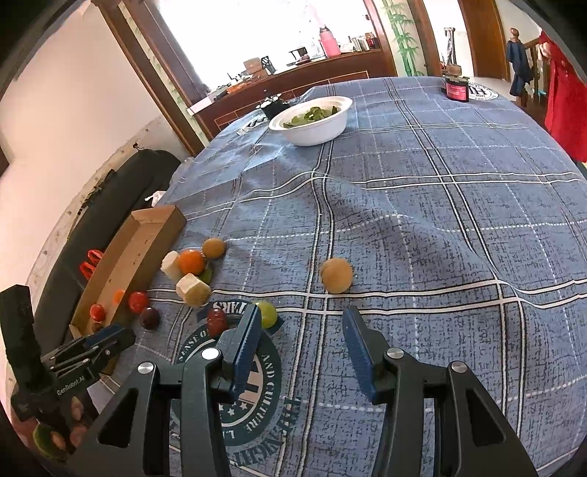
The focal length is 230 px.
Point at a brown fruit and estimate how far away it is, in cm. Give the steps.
Position in the image: (336, 275)
Edges: (336, 257), (336, 294)
Span in the image = 294 − 257 = 37 px
True span ≈ 2.9 cm
Depth = focal length × true span ÷ span in the image = 230 × 2.9 ÷ 37 = 18.0 cm
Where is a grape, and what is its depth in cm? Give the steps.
Position in the image: (267, 314)
Edges: (264, 301), (271, 327)
Span in the image = √((271 − 264)² + (327 − 301)²) = 27 px
True span ≈ 2.2 cm
Depth = focal length × true span ÷ span in the image = 230 × 2.2 ÷ 27 = 18.7 cm
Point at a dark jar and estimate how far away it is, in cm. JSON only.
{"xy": [456, 88], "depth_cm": 30.6}
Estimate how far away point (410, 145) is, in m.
0.270
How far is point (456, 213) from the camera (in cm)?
18.1
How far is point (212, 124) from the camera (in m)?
1.257
